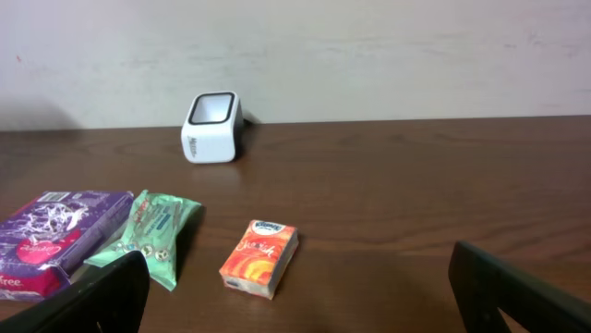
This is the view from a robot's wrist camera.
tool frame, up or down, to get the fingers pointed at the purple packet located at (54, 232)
Down.
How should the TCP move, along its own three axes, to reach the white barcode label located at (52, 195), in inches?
Left: 11.3 inches; down: 4.2 inches; forward: 9.1 inches.
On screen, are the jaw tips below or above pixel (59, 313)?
Above.
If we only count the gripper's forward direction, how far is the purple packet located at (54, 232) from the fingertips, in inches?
6.5 inches.
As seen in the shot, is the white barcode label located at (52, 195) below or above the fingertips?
Above.
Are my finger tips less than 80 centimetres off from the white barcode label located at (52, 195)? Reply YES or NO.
YES.
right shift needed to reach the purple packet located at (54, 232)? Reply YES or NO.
NO.
